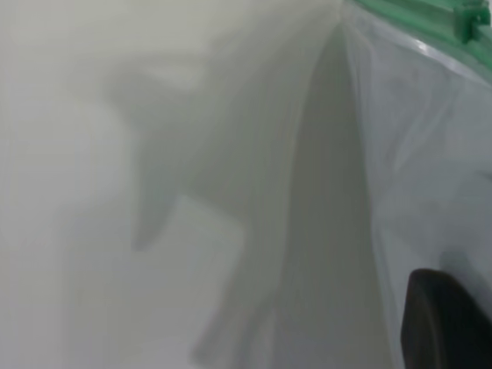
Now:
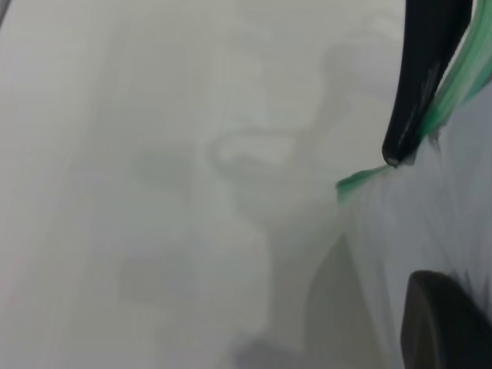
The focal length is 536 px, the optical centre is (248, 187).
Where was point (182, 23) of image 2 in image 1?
out of view
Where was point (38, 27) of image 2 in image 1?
out of view
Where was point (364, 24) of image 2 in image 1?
out of view
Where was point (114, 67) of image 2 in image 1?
out of view
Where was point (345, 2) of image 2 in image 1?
out of view
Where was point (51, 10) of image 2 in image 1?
out of view
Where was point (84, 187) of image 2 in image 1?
out of view
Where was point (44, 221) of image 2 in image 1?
out of view
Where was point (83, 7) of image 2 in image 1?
out of view
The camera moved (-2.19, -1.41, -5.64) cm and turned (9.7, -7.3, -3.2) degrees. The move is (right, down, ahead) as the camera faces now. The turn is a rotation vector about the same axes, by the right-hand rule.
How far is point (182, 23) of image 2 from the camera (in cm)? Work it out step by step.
Match in image 1: out of view, so can't triangulate
Depth: about 46.9 cm
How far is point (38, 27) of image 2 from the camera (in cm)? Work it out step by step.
Match in image 1: out of view, so can't triangulate
Depth: about 45.5 cm
